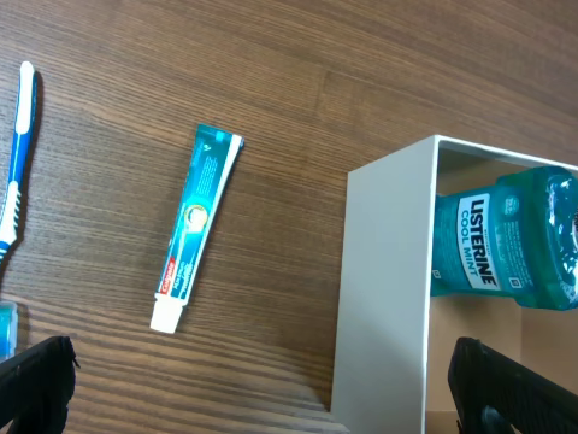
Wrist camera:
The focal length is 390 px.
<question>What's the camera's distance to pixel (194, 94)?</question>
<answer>282 mm</answer>
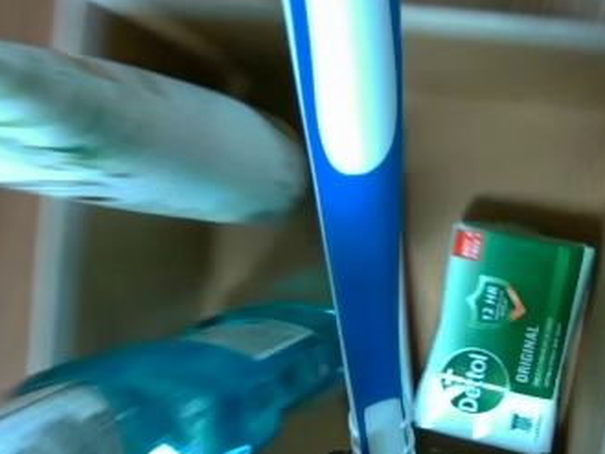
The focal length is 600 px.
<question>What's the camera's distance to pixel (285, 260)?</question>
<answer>284 mm</answer>
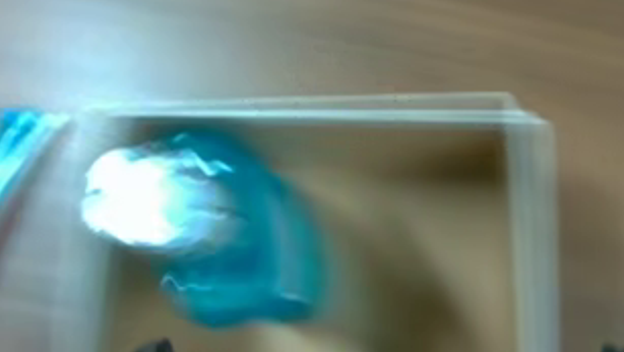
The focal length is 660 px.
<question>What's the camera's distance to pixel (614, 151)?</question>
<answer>354 mm</answer>
